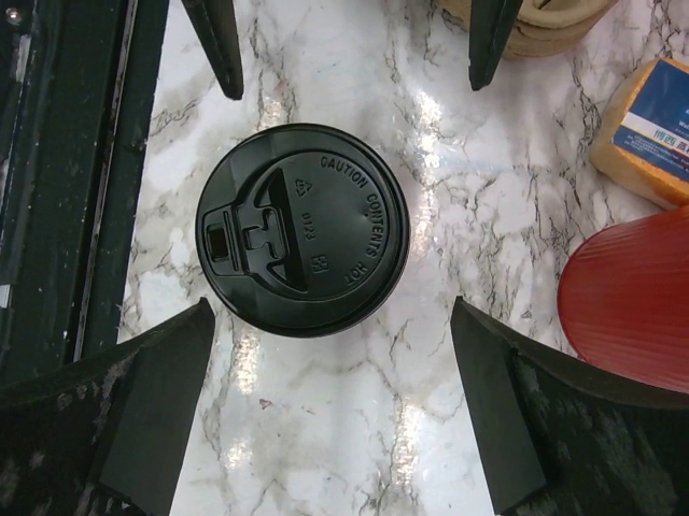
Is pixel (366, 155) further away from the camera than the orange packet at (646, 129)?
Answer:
no
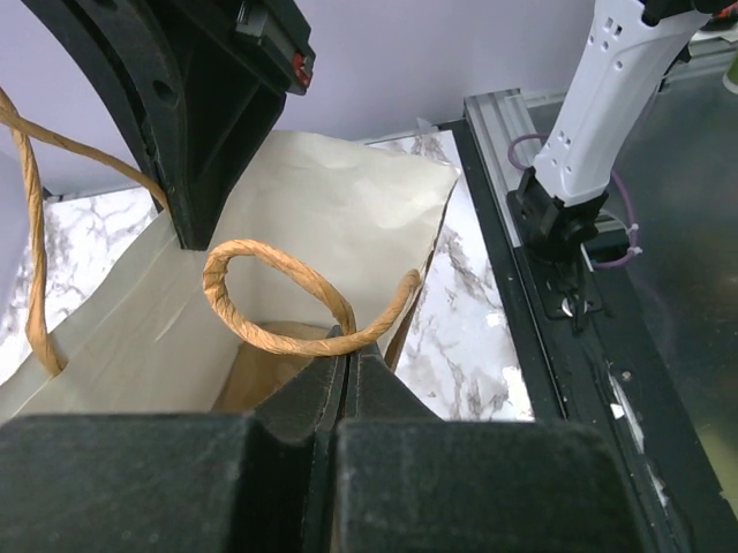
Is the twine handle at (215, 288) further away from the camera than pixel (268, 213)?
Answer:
no
